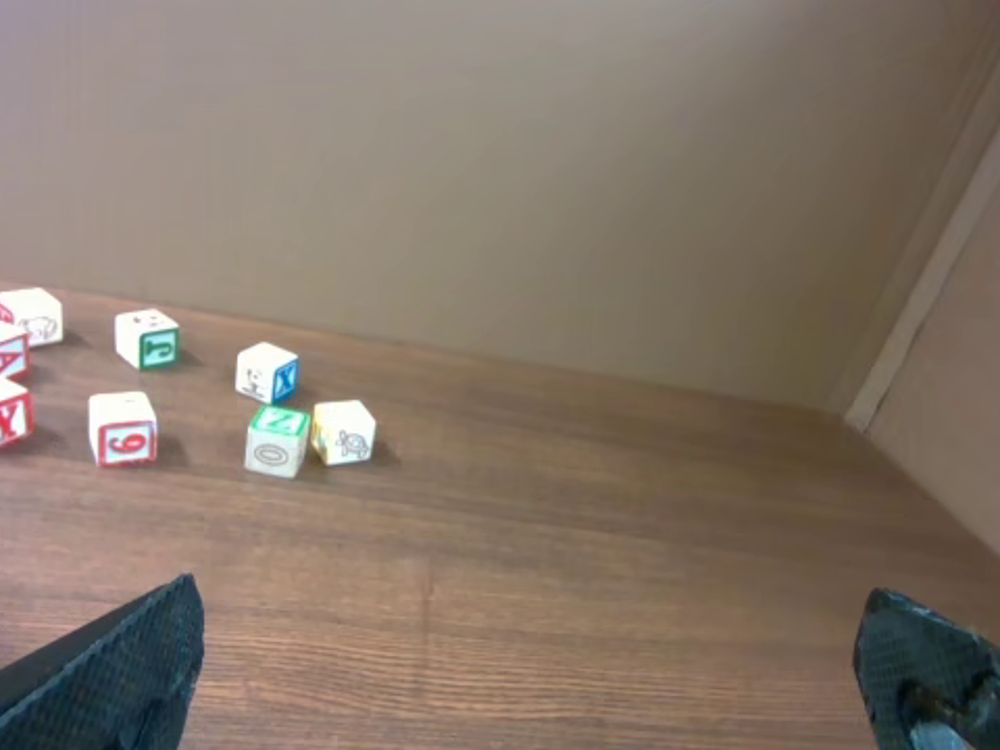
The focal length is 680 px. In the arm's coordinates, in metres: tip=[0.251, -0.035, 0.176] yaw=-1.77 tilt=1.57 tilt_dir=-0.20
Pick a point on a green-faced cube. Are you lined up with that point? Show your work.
Green-faced cube: at (280, 426)
Where the gripper would land, going straight down: below the picture
Gap right in the picture: about -0.116 m
Gap up in the picture: about 0.281 m
Picture right, in the arm's axes = (cos(yaw), sin(yaw)) = (cos(-1.77), sin(-1.77)) = (-0.198, -0.980)
Picture up, in the arm's axes = (-sin(yaw), cos(yaw)) = (0.980, -0.198)
Move = gap right * picture right + gap up * picture up = -0.116 * (-0.198, -0.980) + 0.281 * (0.980, -0.198) = (0.298, 0.058) m
Goal = tip + move = (0.251, -0.035) + (0.298, 0.058) = (0.549, 0.023) m
Distance to move = sqrt(0.298^2 + 0.058^2) = 0.304 m
Lined up (within 0.02 m)? 0.304 >= 0.02, so no
